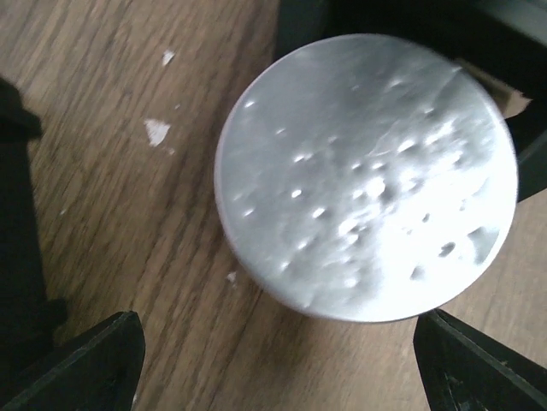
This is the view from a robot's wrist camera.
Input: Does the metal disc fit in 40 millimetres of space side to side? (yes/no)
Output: no
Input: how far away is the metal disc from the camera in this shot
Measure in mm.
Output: 92 millimetres
